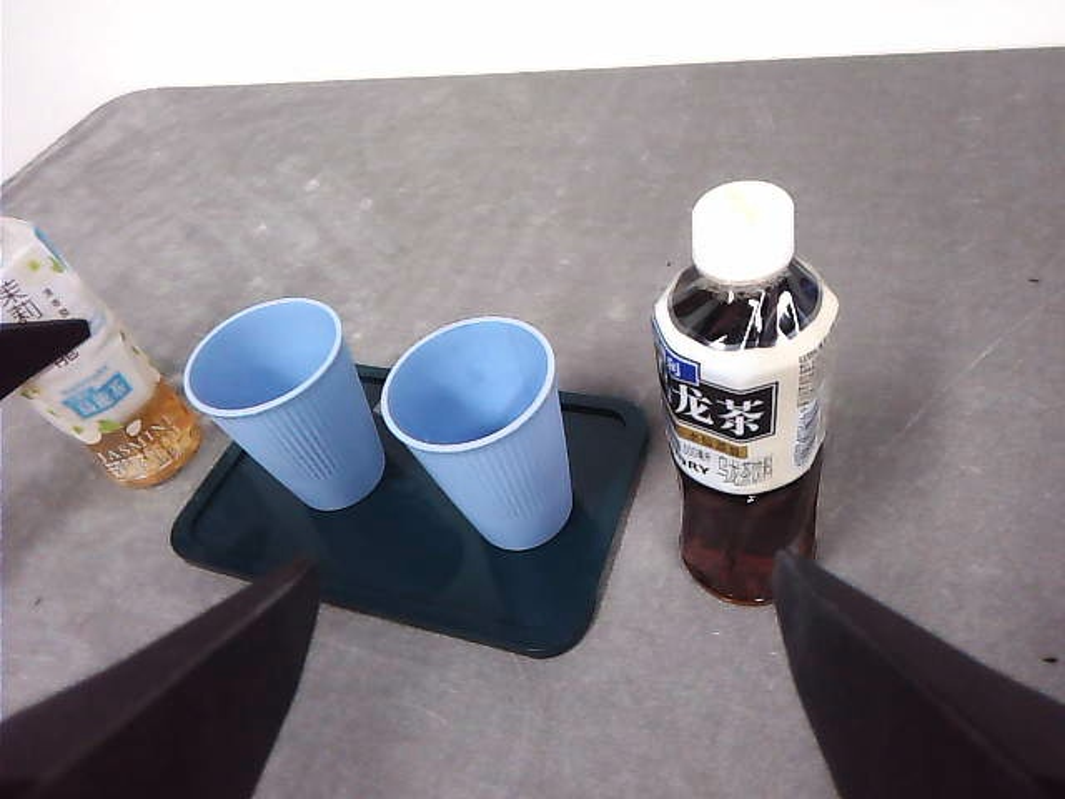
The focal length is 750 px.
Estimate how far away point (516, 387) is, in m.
0.385
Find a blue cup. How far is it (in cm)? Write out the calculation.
Location: (272, 373)
Edges: (224, 323), (384, 464)
Size in the image = √((384 − 224)² + (464 − 323)²) = 213 px
Real size ≈ 11.7 cm
Depth = focal length × real size ÷ size in the image = 750 × 11.7 ÷ 213 = 41.2 cm
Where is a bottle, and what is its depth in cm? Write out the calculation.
Location: (744, 320)
Edges: (661, 384), (826, 400)
Size in the image = √((826 − 661)² + (400 − 384)²) = 166 px
Real size ≈ 5.7 cm
Depth = focal length × real size ÷ size in the image = 750 × 5.7 ÷ 166 = 25.8 cm
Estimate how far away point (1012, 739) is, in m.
0.071
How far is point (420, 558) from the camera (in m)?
0.407
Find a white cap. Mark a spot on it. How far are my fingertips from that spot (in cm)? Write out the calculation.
Where the fingertips would meet: pixel (551, 576), depth ≈ 12.3 cm
White cap: pixel (744, 217), depth ≈ 22.8 cm
Forward = object depth − fingertip depth = 22.8 − 12.3 = 10.5 cm
Right of the fingertips ≈ 5.9 cm
Down from the fingertips ≈ -8.4 cm
Total distance = √(forward² + right² + down²) = √(10.5² + 5.9² + (-8.4)²) = 14.7 cm
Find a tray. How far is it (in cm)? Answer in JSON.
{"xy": [401, 558], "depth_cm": 41.0}
